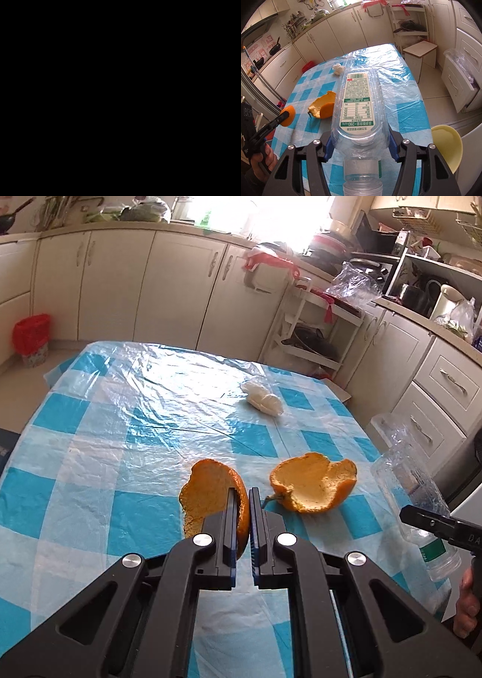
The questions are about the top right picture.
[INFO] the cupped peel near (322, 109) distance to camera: 16.6 centimeters
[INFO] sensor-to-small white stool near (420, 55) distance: 47.0 centimeters
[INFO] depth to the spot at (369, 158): 6.8 centimeters
